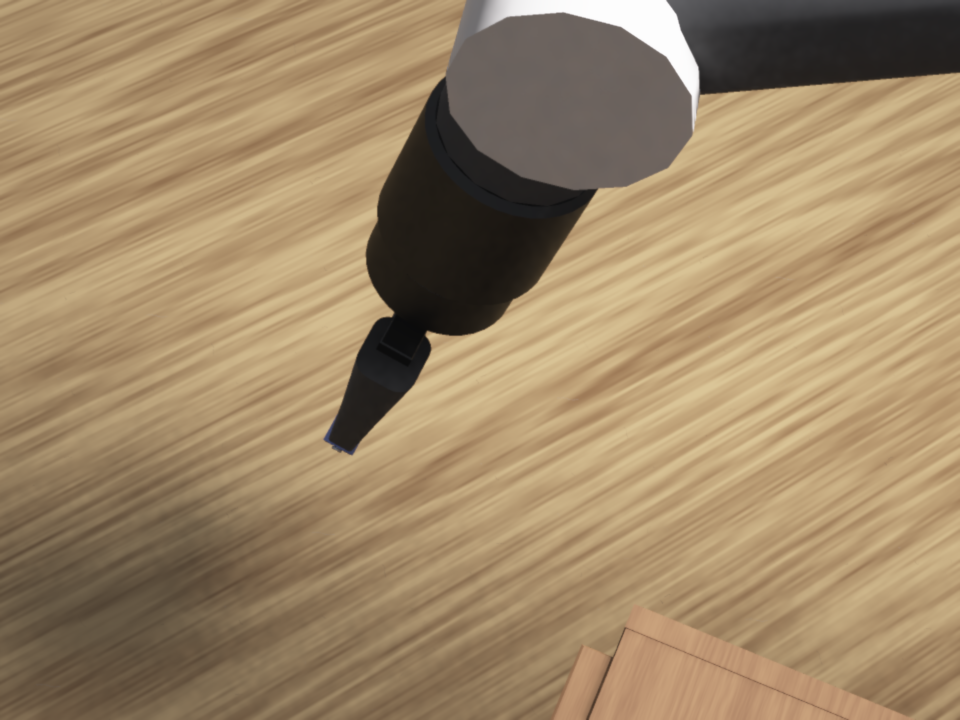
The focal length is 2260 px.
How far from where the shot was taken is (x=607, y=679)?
753 mm

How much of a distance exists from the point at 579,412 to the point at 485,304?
0.334 m

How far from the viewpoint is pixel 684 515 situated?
1140 mm

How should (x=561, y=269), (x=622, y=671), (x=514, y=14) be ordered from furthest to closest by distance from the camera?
1. (x=561, y=269)
2. (x=622, y=671)
3. (x=514, y=14)

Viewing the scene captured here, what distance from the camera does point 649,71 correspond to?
2.325 ft

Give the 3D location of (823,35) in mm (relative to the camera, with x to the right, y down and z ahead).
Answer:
(107, -101, 702)

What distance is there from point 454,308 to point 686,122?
0.157 meters

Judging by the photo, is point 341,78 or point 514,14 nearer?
point 514,14

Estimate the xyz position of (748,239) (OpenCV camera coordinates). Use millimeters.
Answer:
(149, -67, 1251)

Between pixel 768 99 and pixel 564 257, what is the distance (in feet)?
0.587

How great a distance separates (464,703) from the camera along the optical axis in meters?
1.063

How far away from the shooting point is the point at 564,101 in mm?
727

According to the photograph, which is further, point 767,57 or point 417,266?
point 417,266

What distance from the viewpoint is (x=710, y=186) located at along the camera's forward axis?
4.165 ft

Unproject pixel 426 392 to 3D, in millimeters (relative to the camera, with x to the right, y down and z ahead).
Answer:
(-28, 17, 1162)

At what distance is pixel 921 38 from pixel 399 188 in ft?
0.700

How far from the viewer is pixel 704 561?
1126 mm

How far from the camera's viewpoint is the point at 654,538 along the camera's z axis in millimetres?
1130

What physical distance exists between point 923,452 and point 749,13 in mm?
525

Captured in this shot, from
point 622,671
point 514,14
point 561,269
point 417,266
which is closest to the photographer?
point 514,14

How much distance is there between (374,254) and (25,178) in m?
0.404

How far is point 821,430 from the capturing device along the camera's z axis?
3.880ft
